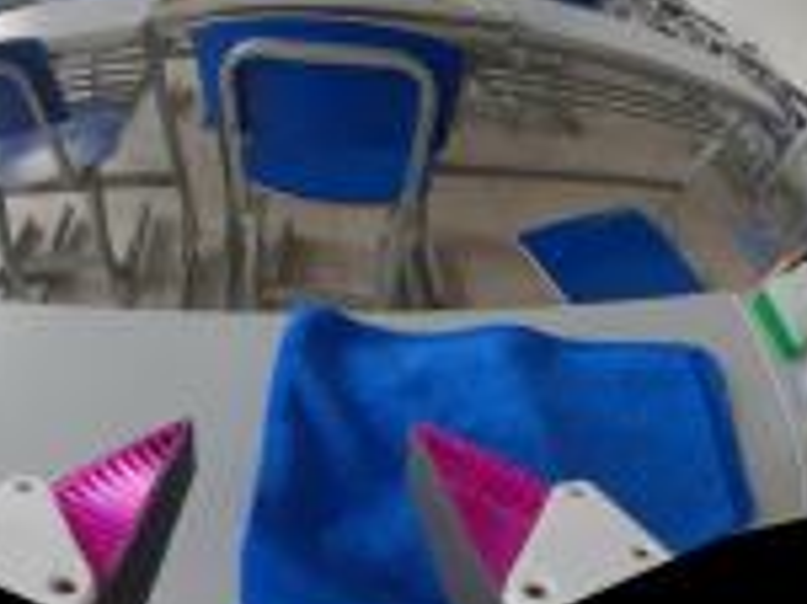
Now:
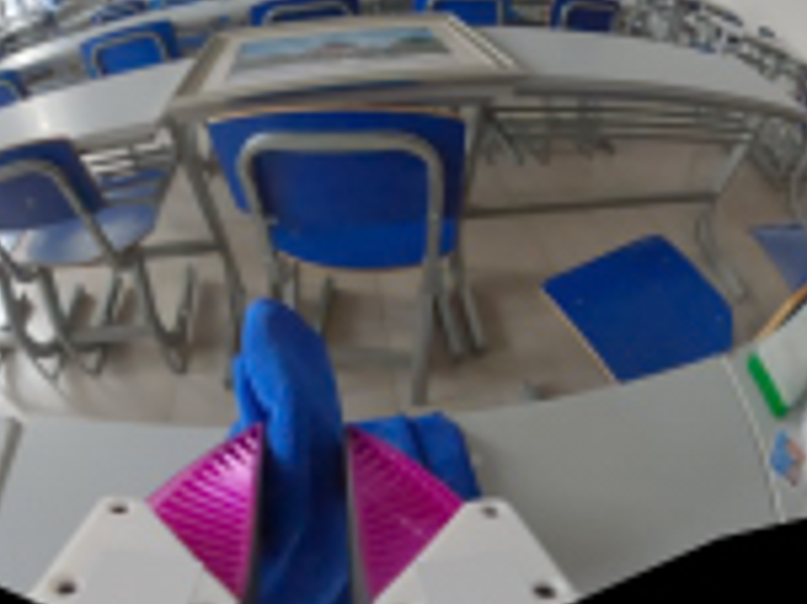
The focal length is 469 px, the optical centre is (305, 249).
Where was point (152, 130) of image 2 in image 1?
[131, 35]
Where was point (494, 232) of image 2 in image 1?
[459, 193]
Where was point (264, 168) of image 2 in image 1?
[245, 82]
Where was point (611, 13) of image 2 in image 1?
out of view
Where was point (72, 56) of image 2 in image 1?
out of view
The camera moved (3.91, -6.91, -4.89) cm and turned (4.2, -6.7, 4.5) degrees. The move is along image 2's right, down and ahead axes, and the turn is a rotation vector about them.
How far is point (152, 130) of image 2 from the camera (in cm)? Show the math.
In image 1: (131, 35)
Lens distortion: too large to triangulate
Depth ≈ 78.7 cm
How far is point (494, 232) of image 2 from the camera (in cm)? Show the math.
In image 1: (459, 193)
Lens distortion: too large to triangulate
Depth ≈ 165.0 cm
